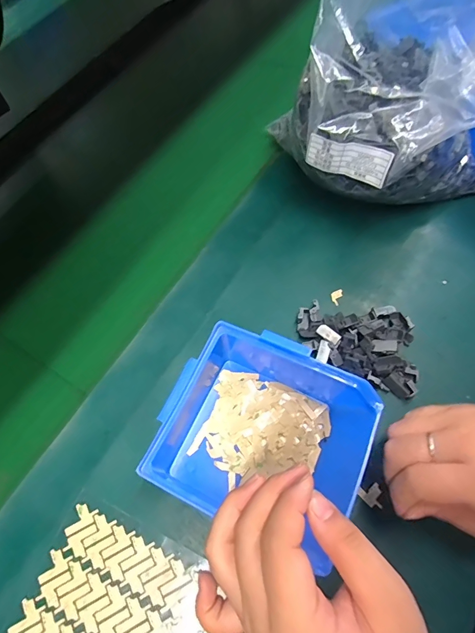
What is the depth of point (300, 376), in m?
0.252
